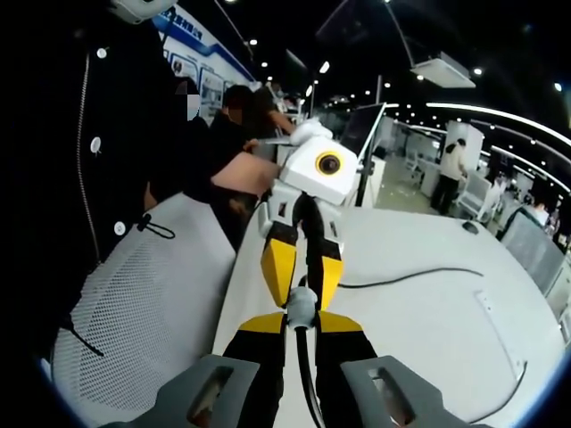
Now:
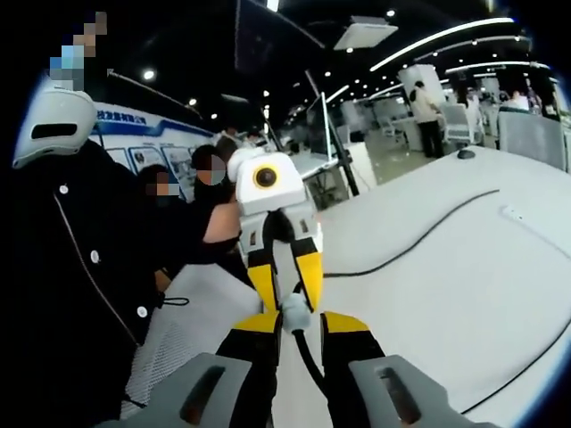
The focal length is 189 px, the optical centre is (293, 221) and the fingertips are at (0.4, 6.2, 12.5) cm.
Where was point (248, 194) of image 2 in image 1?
[301, 166]
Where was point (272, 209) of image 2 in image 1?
[308, 193]
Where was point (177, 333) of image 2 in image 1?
[141, 261]
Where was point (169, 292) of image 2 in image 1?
[151, 214]
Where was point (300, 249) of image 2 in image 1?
[326, 249]
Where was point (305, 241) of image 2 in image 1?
[332, 244]
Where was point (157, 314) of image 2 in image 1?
[129, 232]
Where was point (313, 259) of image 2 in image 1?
[336, 266]
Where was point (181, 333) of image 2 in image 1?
[146, 263]
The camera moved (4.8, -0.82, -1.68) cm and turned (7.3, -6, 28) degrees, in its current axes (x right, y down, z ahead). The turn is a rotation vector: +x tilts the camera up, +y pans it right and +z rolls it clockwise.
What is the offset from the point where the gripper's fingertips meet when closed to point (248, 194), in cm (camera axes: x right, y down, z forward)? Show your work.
Same point in image 1: (301, 166)
Lens distortion: small
Corrected for the turn = (301, 166) rotated by (-7.3, 6, -28) degrees = (299, 188)
Shift in x = 299 - 248 = 51 px
Pixels from centre = 299 - 293 = 6 px
Depth = (focal length × move right - pixels from centre × move ahead) / shift = (189 × 4.8 - 6 × (-1.68)) / 51 = (907.2 - (-10.08)) / 51 = 917.28 / 51 = 18.0 cm
Right of the camera = (x - centre x) × depth / focal length = (248 - 293) × 18.0 / 189 = -4.3 cm
Down from the camera = (y - centre y) × depth / focal length = (194 - 221) × 18.0 / 189 = -2.6 cm
From the fingertips = (right, down, depth) - fingertips = (-4.3, -2.6, 18.0) - (0.4, 6.2, 12.5) = (-4.7, -8.8, 5.5) cm
Is that point where the fingertips would close? no
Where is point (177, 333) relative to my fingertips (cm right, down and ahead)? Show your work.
Same point in image 1: (141, 261)
Lens distortion: too large to triangulate
Estimated depth ≈ 21.1 cm
Right of the camera ≈ -17.8 cm
Down from the camera ≈ 17.2 cm
From the fingertips = (right, down, depth) - fingertips = (-17.8, 17.2, 21.1) - (0.4, 6.2, 12.5) = (-18.2, 11.0, 8.6) cm
Is that point where the fingertips would close? no
